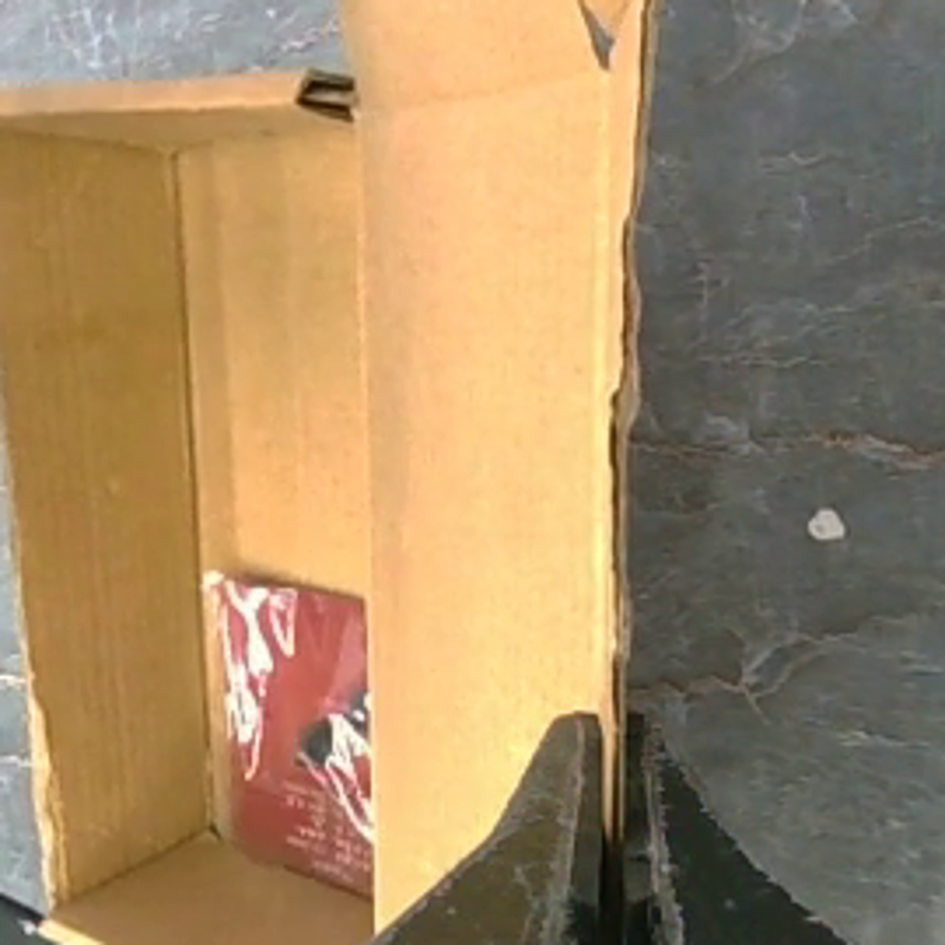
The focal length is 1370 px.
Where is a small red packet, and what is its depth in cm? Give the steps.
Pixel: (299, 705)
Opposite edges: (285, 585), (301, 872)
Apparent size = sqrt((301 - 285)^2 + (872 - 585)^2) = 287 px
Real size: about 6.8 cm
Distance = focal length * real size / apparent size = 1370 * 6.8 / 287 = 32.5 cm
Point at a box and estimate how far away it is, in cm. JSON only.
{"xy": [313, 323], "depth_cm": 29.0}
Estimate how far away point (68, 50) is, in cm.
38.3
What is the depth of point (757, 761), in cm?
26.9
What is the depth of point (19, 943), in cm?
39.7
